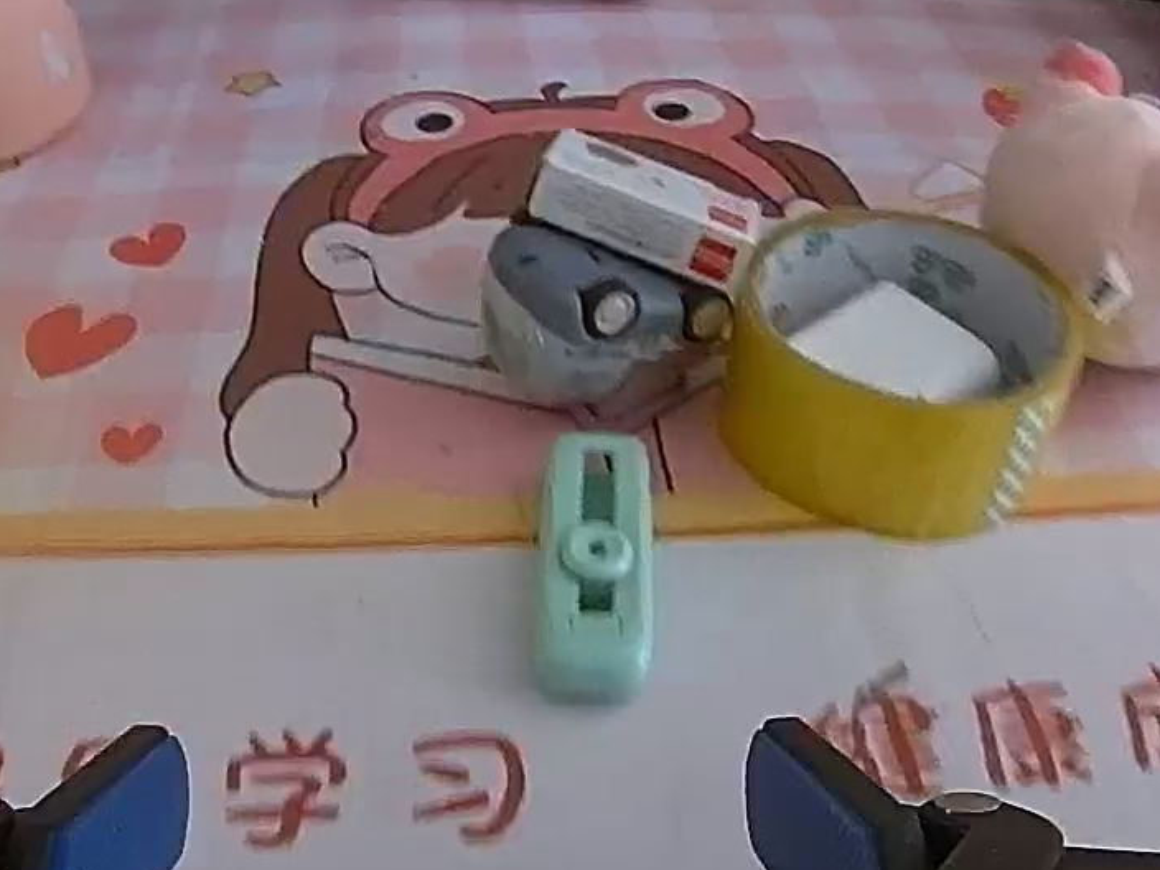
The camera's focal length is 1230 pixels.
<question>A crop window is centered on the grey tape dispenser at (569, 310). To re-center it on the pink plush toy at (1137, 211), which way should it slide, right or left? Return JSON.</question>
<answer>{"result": "right"}</answer>
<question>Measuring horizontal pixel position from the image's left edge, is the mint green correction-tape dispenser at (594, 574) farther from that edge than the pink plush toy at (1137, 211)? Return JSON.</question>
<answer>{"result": "no"}</answer>
